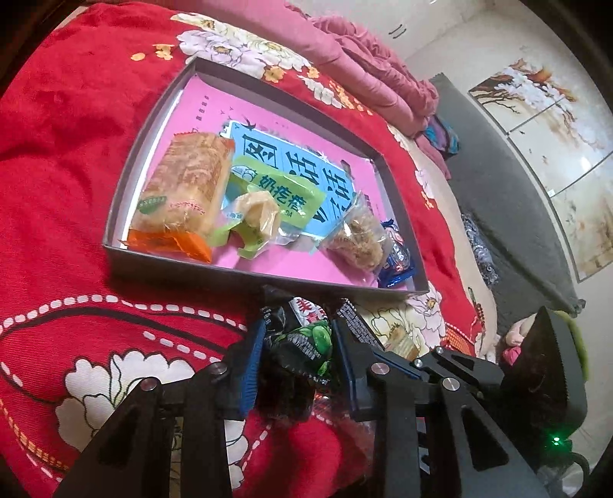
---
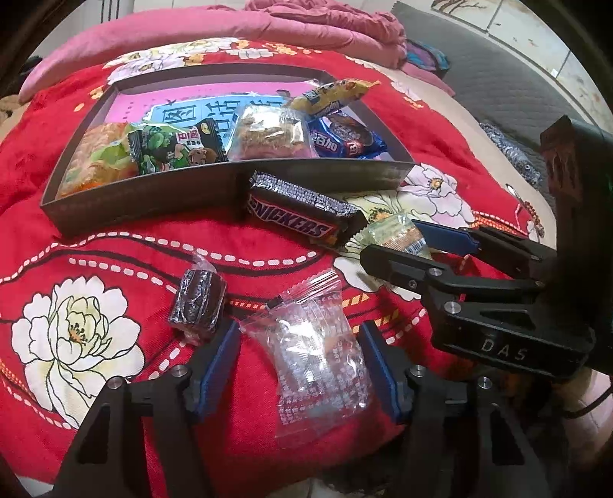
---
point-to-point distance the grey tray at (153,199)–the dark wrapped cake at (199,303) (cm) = 7.7
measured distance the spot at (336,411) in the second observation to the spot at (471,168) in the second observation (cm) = 41.3
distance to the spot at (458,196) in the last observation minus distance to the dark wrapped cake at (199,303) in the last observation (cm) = 11.5
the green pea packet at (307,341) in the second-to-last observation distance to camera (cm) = 10.2
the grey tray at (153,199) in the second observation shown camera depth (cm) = 12.2
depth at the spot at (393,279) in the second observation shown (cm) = 11.9
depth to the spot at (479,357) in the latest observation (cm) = 7.4
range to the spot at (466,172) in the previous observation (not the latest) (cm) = 124.6
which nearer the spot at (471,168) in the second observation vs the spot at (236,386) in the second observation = spot at (236,386) in the second observation
